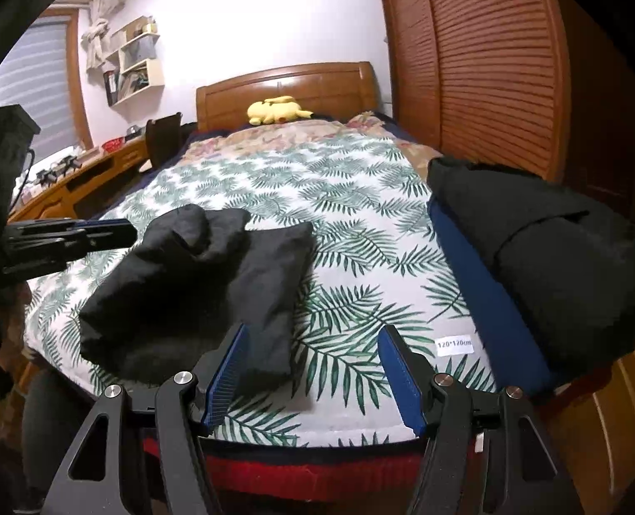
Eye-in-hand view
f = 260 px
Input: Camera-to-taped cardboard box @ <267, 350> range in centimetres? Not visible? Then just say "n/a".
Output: n/a
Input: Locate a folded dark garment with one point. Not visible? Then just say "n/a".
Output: <203, 286>
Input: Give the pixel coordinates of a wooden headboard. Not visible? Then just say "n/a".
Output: <287, 88>
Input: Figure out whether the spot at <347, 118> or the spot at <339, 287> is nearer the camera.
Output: the spot at <339, 287>
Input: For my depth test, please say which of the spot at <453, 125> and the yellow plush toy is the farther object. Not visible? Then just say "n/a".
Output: the yellow plush toy
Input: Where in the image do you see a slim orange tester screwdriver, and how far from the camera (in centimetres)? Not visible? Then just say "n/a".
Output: n/a
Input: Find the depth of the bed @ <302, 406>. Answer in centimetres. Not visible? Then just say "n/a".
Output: approximately 18.8 cm
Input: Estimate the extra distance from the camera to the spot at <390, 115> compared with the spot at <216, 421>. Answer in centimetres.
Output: approximately 178.9 cm
